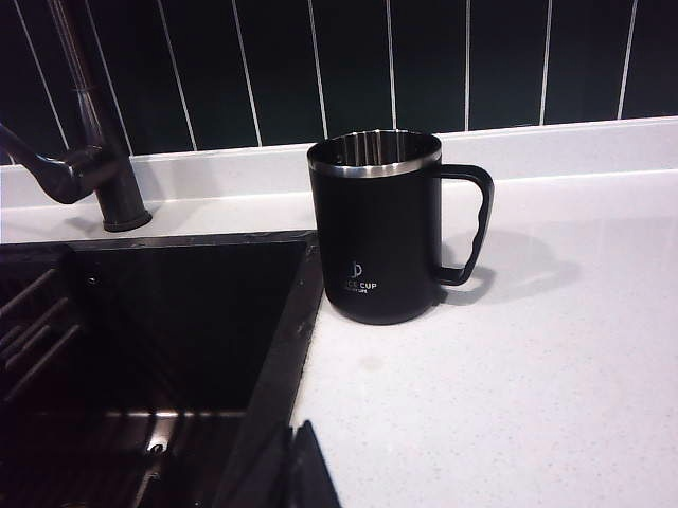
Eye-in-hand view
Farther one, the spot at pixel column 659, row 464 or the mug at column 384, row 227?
the mug at column 384, row 227
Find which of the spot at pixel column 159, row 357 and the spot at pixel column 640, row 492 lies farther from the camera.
the spot at pixel column 159, row 357
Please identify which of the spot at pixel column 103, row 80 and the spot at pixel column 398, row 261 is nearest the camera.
the spot at pixel column 398, row 261
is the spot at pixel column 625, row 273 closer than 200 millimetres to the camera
no
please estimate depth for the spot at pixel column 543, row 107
~509 millimetres
